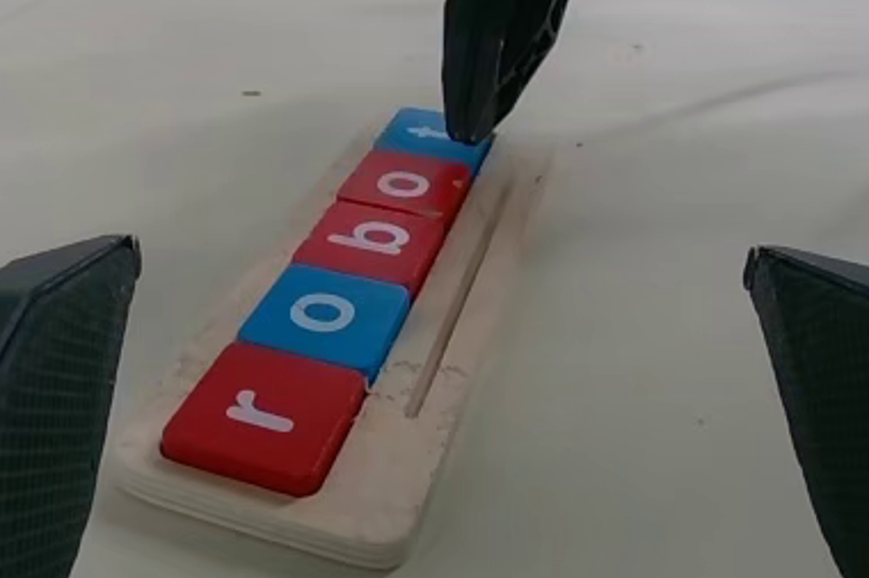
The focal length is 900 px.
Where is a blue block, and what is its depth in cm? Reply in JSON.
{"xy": [319, 314], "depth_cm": 21.8}
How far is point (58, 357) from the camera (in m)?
0.077
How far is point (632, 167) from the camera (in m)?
0.315
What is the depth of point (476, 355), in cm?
21.9
